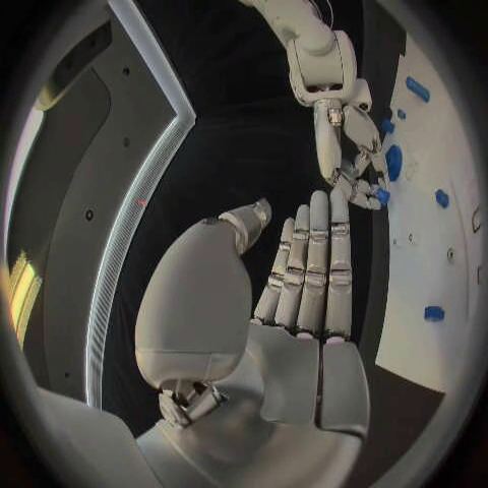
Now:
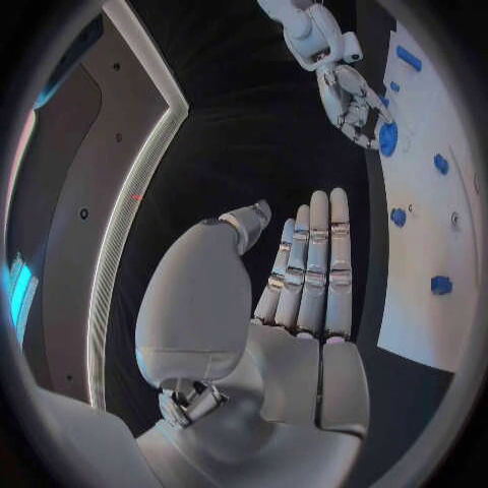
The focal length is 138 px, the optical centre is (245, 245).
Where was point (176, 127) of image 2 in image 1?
[183, 135]
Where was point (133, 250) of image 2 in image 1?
[137, 254]
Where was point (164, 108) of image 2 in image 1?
[171, 115]
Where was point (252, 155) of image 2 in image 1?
[257, 168]
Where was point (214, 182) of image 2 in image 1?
[219, 193]
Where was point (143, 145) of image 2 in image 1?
[150, 151]
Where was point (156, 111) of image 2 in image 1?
[164, 118]
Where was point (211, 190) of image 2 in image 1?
[216, 201]
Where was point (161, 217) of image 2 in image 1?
[165, 223]
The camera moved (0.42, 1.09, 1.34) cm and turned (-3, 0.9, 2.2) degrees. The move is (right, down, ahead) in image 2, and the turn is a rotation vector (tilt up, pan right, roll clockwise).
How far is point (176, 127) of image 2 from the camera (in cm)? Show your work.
In image 1: (183, 135)
Lens distortion: too large to triangulate
Depth ≈ 120.5 cm
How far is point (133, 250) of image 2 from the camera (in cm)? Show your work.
In image 1: (137, 254)
Lens distortion: too large to triangulate
Depth ≈ 93.7 cm
